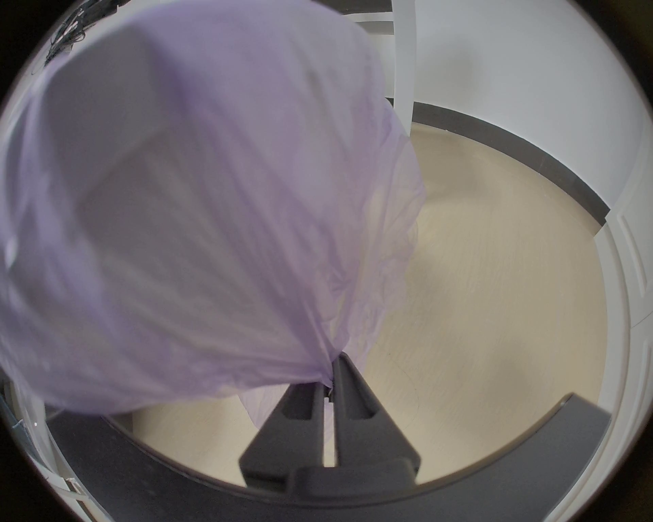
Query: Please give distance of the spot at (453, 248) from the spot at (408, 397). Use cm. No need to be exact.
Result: around 23 centimeters
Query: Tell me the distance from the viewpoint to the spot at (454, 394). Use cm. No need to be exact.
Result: around 15 centimeters
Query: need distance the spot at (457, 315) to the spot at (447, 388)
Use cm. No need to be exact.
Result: around 10 centimeters
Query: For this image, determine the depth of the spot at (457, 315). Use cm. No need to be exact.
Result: around 20 centimeters
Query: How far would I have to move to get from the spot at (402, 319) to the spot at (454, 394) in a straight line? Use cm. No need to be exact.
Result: around 12 centimeters
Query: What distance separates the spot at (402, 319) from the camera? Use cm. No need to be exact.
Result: around 21 centimeters
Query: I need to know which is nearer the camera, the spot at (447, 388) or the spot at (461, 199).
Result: the spot at (447, 388)
